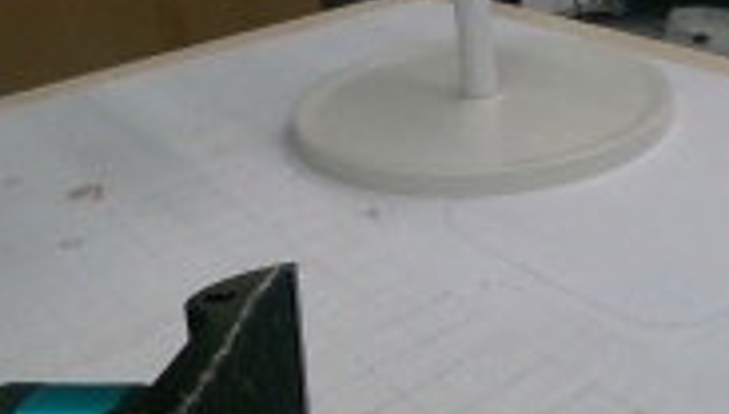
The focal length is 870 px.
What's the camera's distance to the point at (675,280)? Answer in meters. 0.314 m
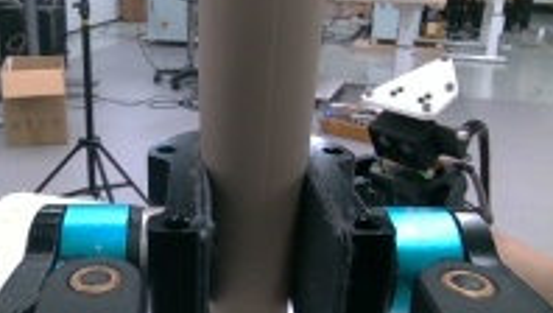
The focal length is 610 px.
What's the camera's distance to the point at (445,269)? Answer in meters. 0.076 m
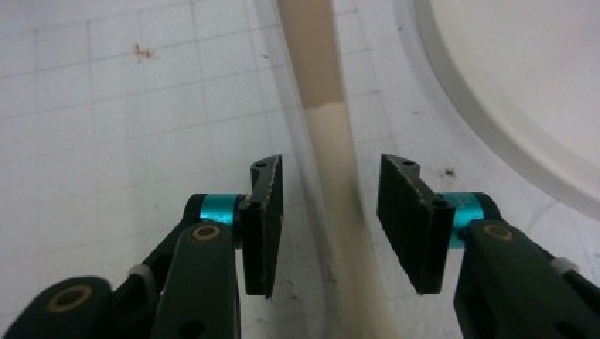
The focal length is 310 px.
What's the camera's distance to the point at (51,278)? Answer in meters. 0.114 m
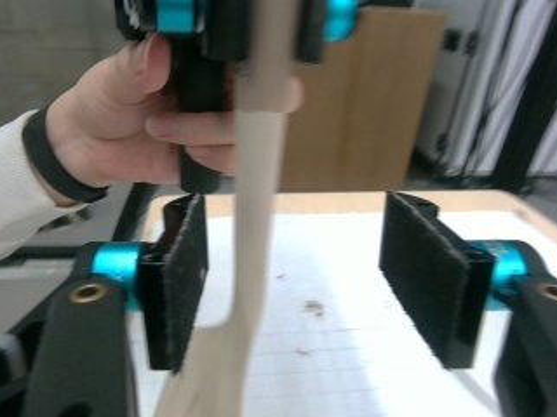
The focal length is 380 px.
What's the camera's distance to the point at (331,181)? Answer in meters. 2.077 m
